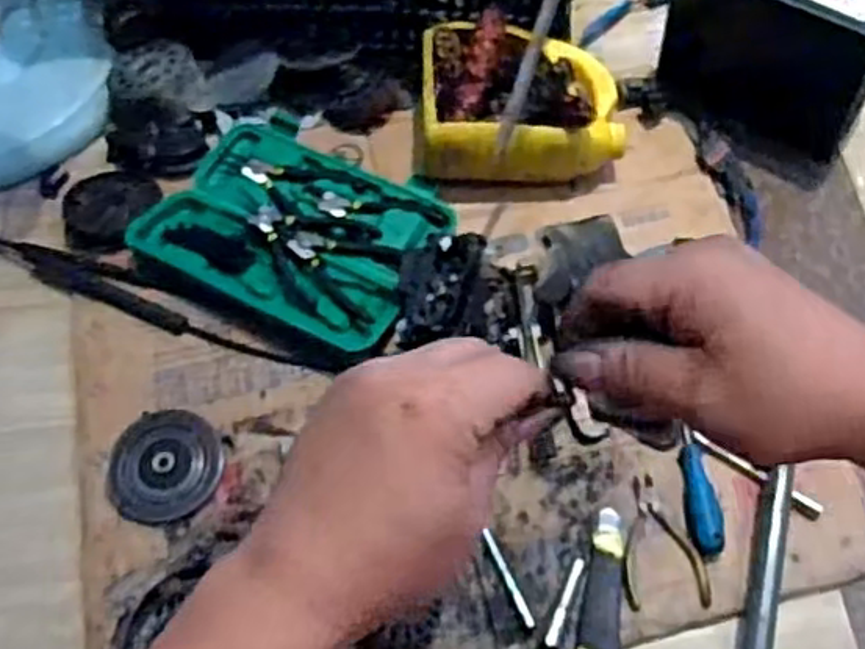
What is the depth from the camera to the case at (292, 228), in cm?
103.2
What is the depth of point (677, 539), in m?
0.863
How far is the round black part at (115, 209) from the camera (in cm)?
104.4
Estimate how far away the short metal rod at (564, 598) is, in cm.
82.8
